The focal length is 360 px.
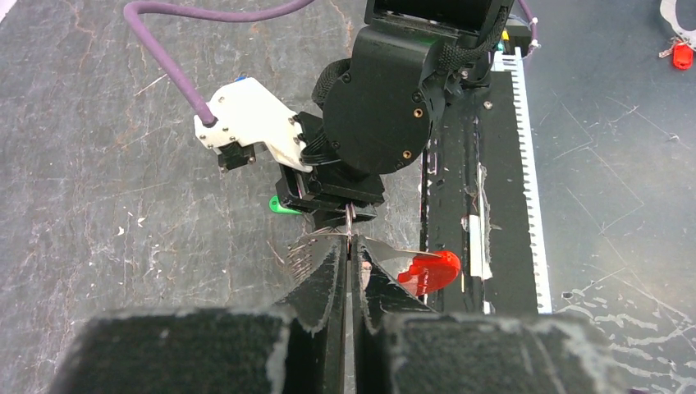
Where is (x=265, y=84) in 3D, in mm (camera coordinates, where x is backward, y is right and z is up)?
(-498, -124, 159)

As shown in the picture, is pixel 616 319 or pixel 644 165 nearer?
pixel 616 319

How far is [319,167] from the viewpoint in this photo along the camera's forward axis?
0.252 m

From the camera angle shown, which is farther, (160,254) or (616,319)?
(160,254)

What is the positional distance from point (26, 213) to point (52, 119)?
0.143 m

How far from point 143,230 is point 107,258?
4.8cm

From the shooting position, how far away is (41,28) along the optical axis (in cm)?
57.5

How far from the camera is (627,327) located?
34.3 cm

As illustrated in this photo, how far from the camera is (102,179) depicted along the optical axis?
0.446 m

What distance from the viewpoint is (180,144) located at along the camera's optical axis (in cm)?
46.3

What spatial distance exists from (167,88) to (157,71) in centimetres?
4.2

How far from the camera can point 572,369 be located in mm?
30

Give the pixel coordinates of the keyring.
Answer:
(349, 223)

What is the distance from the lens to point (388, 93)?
0.166 m

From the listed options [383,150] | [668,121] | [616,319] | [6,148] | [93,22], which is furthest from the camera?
[93,22]

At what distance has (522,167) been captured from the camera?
0.423 meters

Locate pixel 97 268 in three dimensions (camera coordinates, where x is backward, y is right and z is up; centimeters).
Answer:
(-39.8, -29.0, -7.9)

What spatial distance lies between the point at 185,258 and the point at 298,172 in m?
0.223
